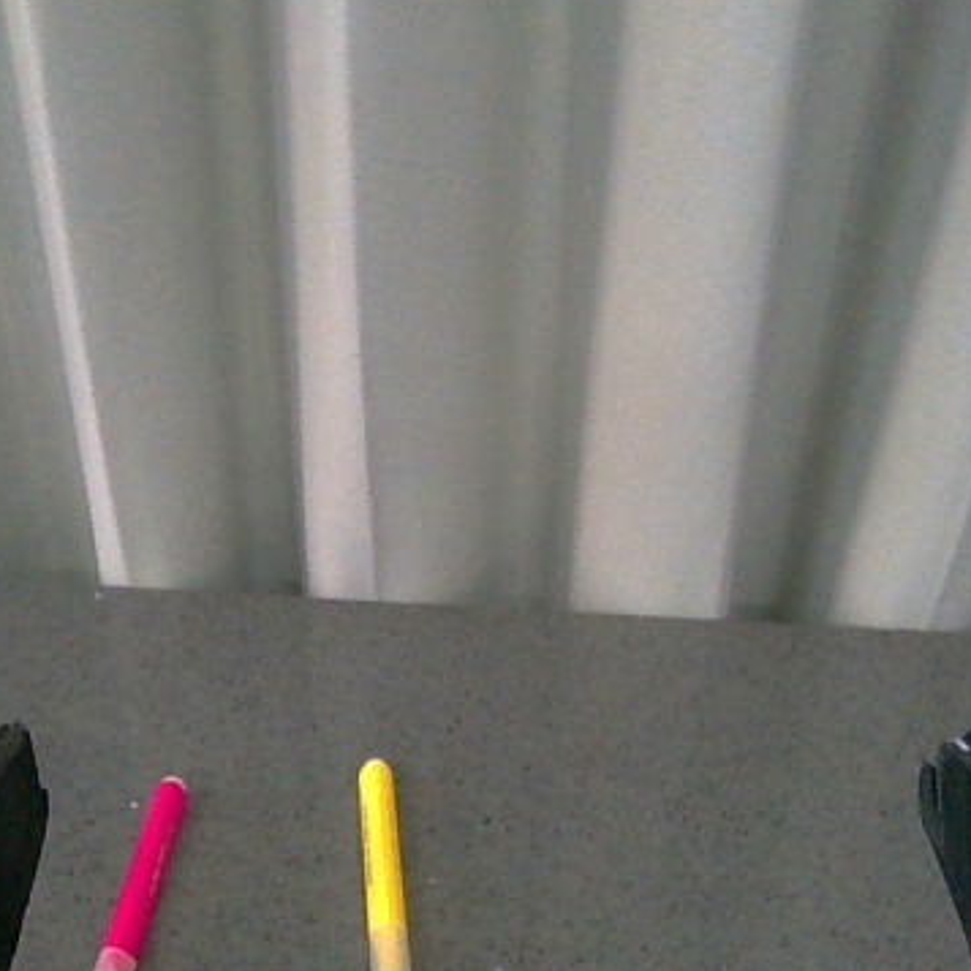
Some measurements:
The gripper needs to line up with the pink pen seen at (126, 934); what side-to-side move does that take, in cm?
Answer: Roughly 10.8 centimeters left.
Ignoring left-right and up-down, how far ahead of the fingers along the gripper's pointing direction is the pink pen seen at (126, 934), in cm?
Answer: Roughly 21.1 centimeters.
